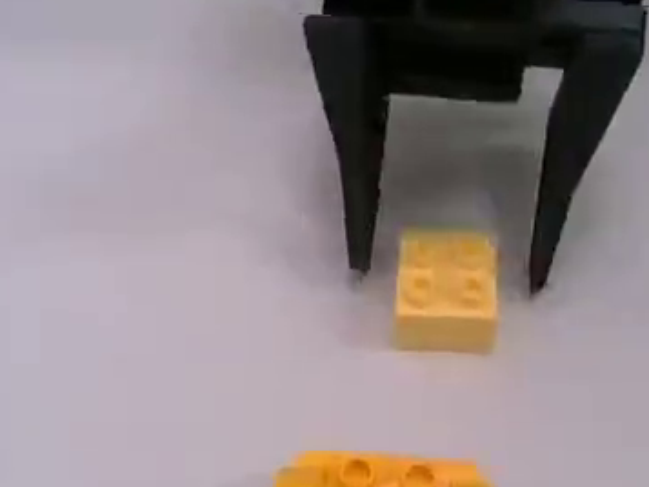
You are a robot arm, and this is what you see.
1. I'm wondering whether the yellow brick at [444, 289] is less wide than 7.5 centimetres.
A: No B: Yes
B
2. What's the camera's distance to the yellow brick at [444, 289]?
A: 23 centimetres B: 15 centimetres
A
